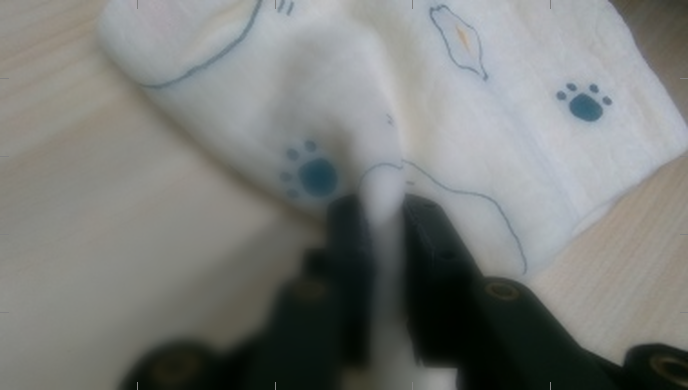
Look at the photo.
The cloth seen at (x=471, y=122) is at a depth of 99mm.
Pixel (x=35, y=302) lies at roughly 97mm from the camera.
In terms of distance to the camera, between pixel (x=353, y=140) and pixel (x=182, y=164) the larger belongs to pixel (x=182, y=164).
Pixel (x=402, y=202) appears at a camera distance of 87mm.
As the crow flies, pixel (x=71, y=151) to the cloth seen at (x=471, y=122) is 108mm.
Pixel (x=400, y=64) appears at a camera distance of 103mm.
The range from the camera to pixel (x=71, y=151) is 109mm.
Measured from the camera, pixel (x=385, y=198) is 84mm away.
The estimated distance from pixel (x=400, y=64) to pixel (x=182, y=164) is 67mm.
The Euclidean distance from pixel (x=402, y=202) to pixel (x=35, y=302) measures 94mm.
